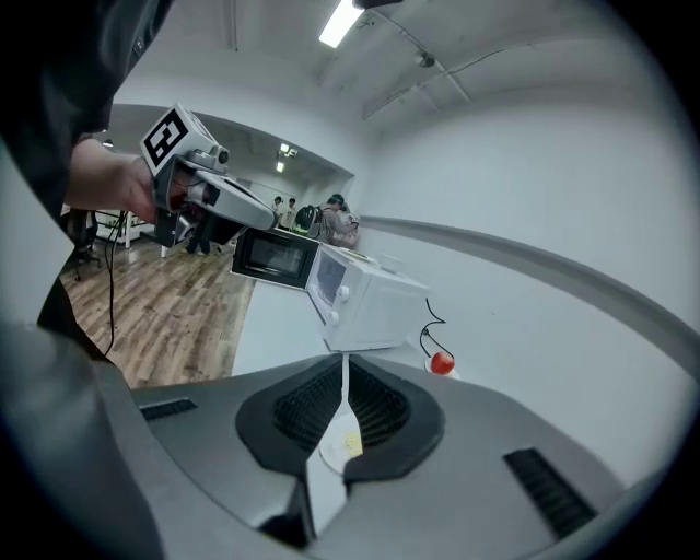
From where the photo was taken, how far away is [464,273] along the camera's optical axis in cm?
121.5

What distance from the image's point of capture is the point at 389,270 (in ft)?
1.717

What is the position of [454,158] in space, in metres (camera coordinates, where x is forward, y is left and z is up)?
(1.258, -1.057, 1.172)

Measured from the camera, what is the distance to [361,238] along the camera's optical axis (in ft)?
8.879

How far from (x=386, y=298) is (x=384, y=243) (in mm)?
1851

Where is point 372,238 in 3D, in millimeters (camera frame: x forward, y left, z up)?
(2442, -374, 565)

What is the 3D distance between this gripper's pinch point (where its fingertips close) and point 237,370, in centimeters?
31.3

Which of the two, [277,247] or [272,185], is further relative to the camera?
[272,185]

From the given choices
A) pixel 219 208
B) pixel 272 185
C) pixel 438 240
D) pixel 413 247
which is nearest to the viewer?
pixel 219 208

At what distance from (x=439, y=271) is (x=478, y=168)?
39.27 inches

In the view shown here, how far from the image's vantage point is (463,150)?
117.4 cm

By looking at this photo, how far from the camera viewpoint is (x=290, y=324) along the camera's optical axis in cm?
51.7

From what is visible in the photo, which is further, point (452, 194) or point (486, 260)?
point (452, 194)

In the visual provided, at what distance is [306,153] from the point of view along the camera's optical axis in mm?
2321

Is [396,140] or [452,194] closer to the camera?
[452,194]

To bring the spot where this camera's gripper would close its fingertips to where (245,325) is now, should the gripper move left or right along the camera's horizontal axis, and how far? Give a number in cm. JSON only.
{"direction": "left", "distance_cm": 28.4}

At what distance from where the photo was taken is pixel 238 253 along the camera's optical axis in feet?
2.116

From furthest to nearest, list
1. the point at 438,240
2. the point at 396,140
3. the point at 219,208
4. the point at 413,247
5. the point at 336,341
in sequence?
the point at 396,140, the point at 413,247, the point at 438,240, the point at 336,341, the point at 219,208

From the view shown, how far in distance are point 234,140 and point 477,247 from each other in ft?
21.629

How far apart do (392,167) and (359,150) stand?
0.852 meters

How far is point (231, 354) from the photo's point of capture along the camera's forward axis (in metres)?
1.051

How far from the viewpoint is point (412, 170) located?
5.710 ft

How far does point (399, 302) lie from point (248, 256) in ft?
2.126

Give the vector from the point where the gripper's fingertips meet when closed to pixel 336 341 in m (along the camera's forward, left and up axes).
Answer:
(0.325, 0.024, -0.126)

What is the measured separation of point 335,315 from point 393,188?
6.984 ft

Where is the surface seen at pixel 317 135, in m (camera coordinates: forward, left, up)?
(2.118, 0.472, 2.233)

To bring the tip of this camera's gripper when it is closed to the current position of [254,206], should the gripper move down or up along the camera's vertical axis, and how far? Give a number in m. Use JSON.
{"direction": "up", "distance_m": 0.130}
